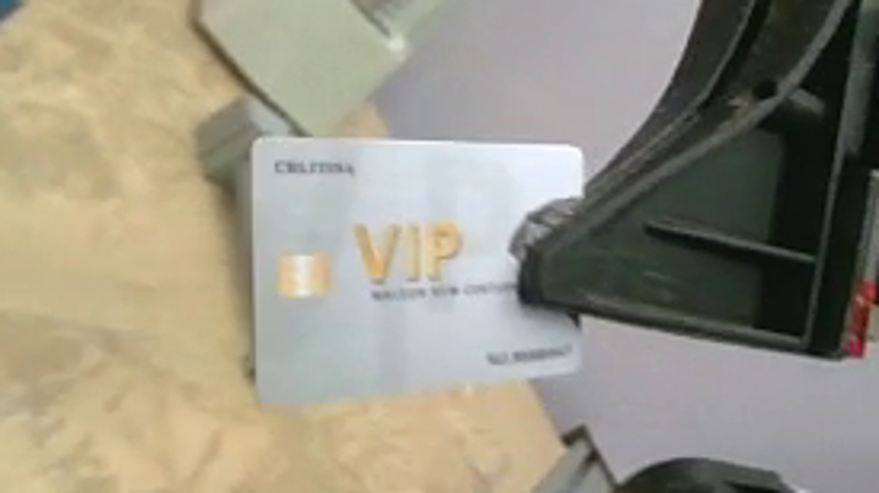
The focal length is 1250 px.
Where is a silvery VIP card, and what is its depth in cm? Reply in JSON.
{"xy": [385, 270], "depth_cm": 26.3}
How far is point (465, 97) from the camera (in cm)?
81.6
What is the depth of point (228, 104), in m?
0.611
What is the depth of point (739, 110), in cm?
30.8
